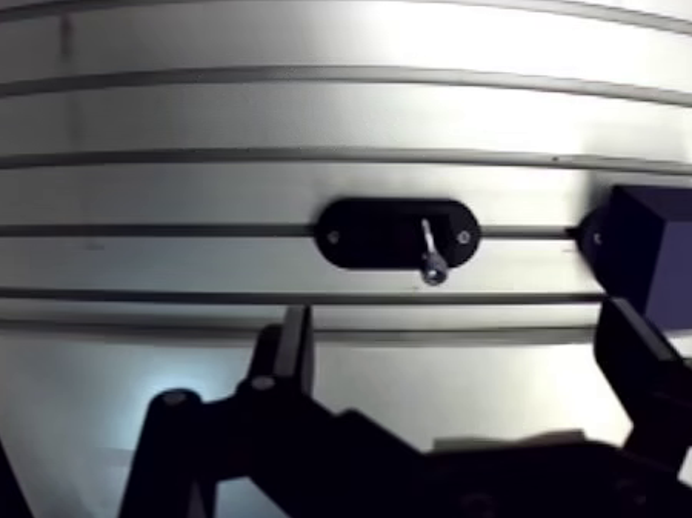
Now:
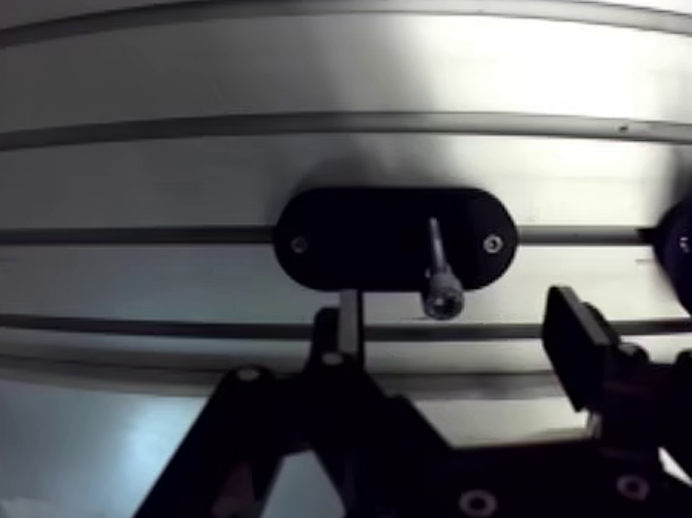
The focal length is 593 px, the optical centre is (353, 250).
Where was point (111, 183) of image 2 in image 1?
[195, 192]
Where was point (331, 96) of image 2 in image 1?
[353, 137]
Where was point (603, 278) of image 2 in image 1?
[541, 263]
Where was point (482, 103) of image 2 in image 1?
[458, 144]
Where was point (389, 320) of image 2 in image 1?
[392, 290]
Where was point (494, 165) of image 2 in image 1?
[466, 184]
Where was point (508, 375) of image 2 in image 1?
[473, 331]
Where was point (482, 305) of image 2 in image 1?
[457, 278]
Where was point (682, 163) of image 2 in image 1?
[596, 183]
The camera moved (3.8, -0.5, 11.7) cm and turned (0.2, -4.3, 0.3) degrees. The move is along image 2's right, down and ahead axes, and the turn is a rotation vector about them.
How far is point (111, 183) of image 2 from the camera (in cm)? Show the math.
In image 1: (195, 192)
Lens distortion: too large to triangulate
Depth ≈ 25.2 cm
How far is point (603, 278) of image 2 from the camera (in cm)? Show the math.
In image 1: (541, 263)
Lens distortion: too large to triangulate
Depth ≈ 26.2 cm
